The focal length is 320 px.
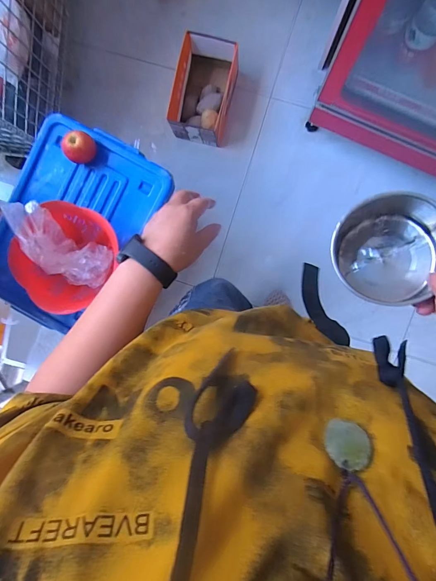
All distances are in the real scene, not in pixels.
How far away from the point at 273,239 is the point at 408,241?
98.5 cm

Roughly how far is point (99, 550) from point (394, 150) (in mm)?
1426

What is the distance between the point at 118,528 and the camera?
0.152 m

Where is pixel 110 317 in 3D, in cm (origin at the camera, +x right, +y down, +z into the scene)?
(-11.8, 3.0, 35.6)

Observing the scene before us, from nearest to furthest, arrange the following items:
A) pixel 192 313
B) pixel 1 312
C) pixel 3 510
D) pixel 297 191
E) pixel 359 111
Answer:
1. pixel 3 510
2. pixel 192 313
3. pixel 359 111
4. pixel 1 312
5. pixel 297 191

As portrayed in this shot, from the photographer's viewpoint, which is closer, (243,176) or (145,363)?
(145,363)

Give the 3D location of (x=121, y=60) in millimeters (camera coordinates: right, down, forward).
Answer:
(-403, -958, 1353)

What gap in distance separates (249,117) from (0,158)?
101.3 cm

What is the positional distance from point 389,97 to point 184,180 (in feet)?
2.614

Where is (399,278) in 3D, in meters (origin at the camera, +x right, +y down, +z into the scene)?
(0.278, -0.019, 0.497)

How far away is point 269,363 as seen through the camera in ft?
0.756

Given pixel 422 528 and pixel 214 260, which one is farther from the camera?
pixel 214 260

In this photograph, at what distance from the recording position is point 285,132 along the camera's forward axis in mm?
1324

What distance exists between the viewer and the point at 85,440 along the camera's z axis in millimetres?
191

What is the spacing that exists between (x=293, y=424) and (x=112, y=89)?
5.264 ft

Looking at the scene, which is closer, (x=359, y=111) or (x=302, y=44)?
(x=359, y=111)

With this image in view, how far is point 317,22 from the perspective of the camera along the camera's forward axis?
1.249m

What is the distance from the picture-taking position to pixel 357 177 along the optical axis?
1.329m

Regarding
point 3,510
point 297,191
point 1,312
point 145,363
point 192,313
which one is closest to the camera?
point 3,510

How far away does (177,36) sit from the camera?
53.69 inches

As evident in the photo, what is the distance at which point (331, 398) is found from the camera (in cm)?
21.5

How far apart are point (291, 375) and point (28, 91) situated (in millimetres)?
1247

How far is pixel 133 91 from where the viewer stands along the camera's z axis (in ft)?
4.619
